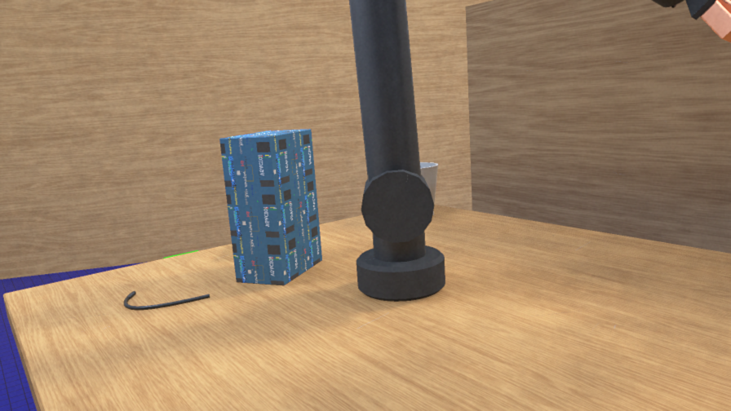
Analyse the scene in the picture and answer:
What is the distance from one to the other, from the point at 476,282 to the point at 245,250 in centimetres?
25.3

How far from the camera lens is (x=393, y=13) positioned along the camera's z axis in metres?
0.51

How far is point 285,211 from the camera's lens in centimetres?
61.6

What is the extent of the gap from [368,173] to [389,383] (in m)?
0.23

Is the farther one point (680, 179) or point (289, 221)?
point (680, 179)

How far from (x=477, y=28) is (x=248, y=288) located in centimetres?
67.8

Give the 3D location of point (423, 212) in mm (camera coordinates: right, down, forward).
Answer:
(55, 7, 533)

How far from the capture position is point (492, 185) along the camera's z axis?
107.3 centimetres

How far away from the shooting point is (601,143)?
87.8 cm

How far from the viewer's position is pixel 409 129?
1.763 feet

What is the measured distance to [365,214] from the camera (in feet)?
1.75

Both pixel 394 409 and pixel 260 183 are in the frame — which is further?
pixel 260 183

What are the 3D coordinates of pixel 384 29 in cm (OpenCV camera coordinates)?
(1.7, -15.9, 51.3)

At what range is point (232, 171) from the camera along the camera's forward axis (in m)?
0.61

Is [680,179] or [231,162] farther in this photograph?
[680,179]

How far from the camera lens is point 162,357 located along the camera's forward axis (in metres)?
0.46

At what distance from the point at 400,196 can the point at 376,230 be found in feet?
0.13

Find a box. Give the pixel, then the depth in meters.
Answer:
[272, 205], 0.600 meters
